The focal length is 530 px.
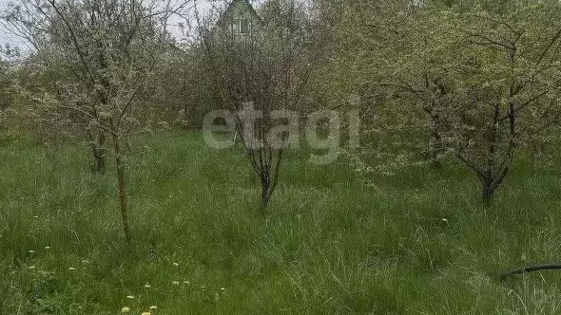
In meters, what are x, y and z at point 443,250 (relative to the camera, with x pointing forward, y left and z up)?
(4.02, -1.23, -0.70)

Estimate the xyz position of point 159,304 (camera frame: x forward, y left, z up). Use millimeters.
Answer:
(3421, 774, -933)

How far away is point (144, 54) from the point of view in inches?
180

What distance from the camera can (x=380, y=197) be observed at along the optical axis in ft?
17.8

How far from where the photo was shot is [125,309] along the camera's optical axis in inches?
120

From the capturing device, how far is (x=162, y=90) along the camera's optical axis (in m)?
10.7

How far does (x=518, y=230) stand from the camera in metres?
4.28

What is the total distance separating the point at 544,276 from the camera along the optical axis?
336cm

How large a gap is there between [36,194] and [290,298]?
353cm

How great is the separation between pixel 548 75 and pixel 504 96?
384 mm

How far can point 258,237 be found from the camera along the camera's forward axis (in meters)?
4.50

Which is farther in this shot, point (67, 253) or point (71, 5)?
point (71, 5)

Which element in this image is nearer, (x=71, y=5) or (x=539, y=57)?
(x=539, y=57)

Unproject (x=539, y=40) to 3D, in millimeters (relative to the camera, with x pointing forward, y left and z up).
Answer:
(4795, -2387, 1085)

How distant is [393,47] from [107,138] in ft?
10.3

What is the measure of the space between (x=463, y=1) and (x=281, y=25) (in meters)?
2.67

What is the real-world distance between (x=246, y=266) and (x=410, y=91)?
8.59 ft

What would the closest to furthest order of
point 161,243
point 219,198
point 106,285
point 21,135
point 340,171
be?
point 106,285 → point 161,243 → point 219,198 → point 340,171 → point 21,135

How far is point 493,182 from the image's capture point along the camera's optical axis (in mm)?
5006

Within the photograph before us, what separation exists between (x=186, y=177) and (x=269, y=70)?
7.19 ft

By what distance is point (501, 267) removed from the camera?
11.9 ft

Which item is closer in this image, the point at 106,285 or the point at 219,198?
the point at 106,285

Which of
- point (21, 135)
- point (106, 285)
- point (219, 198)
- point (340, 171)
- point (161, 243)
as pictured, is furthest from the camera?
point (21, 135)
